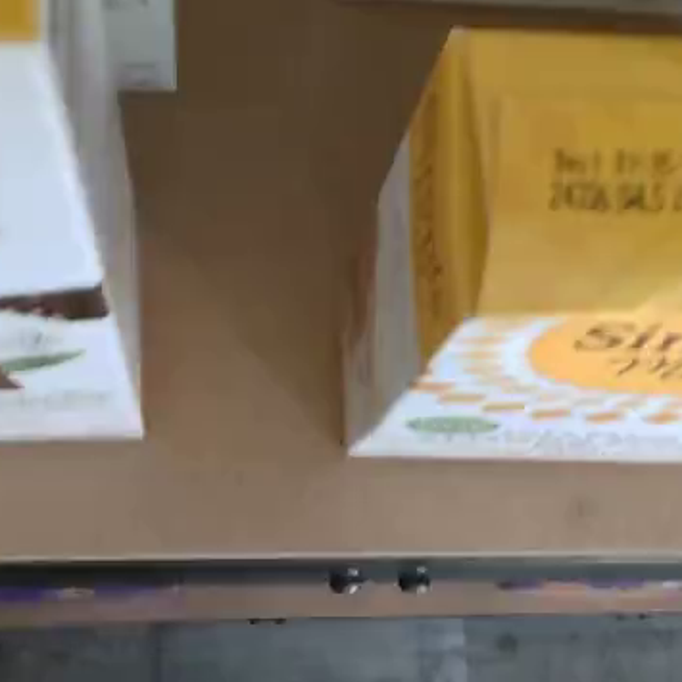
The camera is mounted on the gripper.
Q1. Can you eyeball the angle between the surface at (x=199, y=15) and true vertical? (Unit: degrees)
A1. 90 deg

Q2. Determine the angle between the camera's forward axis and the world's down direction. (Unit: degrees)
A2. 16 deg

